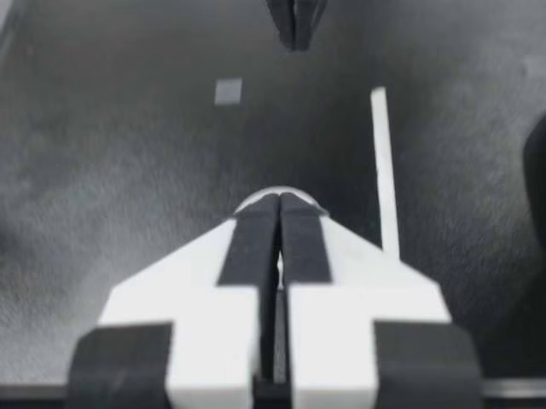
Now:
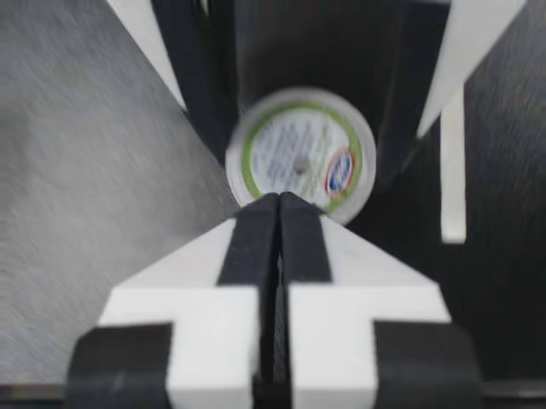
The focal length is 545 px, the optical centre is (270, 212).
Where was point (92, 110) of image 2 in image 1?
[143, 204]
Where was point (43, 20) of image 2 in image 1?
[112, 150]
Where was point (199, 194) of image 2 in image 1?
hidden
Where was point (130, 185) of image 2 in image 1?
[167, 250]
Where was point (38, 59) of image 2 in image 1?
[108, 174]
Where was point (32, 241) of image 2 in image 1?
[96, 290]
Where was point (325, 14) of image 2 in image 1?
[298, 141]
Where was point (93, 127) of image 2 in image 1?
[143, 215]
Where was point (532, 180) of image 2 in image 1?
[439, 237]
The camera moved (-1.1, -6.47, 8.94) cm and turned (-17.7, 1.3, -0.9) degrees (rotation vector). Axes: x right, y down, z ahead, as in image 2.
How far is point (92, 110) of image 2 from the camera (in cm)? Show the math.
Match in image 1: (143, 204)
Lens distortion: small
With the camera's turn undone = (143, 204) rotated by (17.7, -1.3, 0.9) degrees = (124, 26)
Shift in y = 26 - 110 = -84 px
Pixels from centre = 26 - 212 = -186 px
Depth = (focal length * move down - pixels from centre * move ahead) / shift = (545 * (-6.47) - (-186) * 8.94) / (-84) = (-3526.15 - (-1662.84)) / (-84) = -1863.31 / (-84) = 22.2 cm
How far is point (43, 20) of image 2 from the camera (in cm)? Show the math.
Match in image 1: (112, 150)
Lens distortion: small
With the camera's turn undone = (112, 150) rotated by (17.7, -1.3, 0.9) degrees = (86, -37)
Shift in y = -37 - 20 = -57 px
Pixels from centre = -37 - 212 = -249 px
Depth = (focal length * move down - pixels from centre * move ahead) / shift = (545 * (-6.47) - (-249) * 8.94) / (-57) = (-3526.15 - (-2226.06)) / (-57) = -1300.09 / (-57) = 22.8 cm
